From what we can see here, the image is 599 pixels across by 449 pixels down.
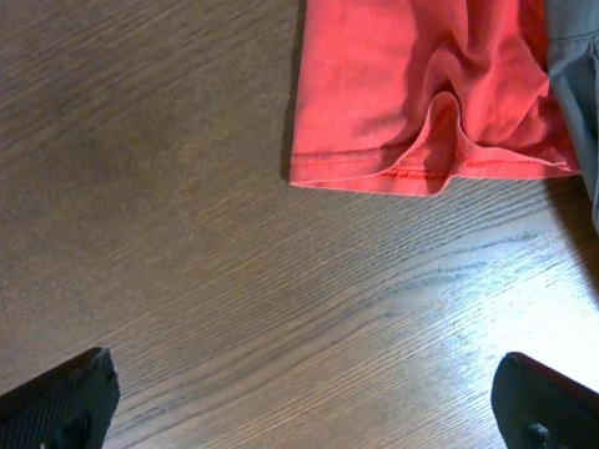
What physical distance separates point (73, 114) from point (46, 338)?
0.127m

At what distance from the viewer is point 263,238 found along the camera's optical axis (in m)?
0.228

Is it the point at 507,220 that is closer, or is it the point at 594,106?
the point at 594,106

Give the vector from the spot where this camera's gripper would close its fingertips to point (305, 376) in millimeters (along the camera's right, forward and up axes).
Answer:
(2, 143, -55)

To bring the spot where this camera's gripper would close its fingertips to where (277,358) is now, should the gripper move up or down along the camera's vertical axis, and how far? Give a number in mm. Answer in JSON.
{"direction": "down", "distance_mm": 44}

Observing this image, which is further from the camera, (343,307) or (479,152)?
(343,307)

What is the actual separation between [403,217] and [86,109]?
0.600 ft

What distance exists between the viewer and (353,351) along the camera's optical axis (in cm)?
23.7

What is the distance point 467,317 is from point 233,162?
6.38 inches

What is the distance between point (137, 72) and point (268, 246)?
0.117 meters

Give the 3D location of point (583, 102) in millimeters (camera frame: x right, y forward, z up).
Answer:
(145, 203, 62)

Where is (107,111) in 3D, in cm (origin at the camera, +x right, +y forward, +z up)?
(-10.3, 21.7, 6.1)

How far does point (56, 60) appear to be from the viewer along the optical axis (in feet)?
0.701

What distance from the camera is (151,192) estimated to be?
8.77 inches

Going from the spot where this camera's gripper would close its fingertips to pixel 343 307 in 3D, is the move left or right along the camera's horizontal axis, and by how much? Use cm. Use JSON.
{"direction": "right", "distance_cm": 2.5}

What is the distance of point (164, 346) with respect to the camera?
0.763ft

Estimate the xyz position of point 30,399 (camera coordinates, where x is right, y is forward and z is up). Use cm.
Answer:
(-4.5, 6.8, -2.9)

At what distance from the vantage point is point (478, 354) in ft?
0.787

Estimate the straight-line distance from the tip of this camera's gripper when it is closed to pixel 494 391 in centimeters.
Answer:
4.6

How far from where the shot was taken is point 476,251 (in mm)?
233

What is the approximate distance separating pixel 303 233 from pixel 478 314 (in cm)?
11.4

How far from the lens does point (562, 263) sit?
0.236 meters

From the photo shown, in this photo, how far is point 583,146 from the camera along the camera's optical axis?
0.207 metres

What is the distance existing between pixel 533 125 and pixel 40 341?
0.299 m
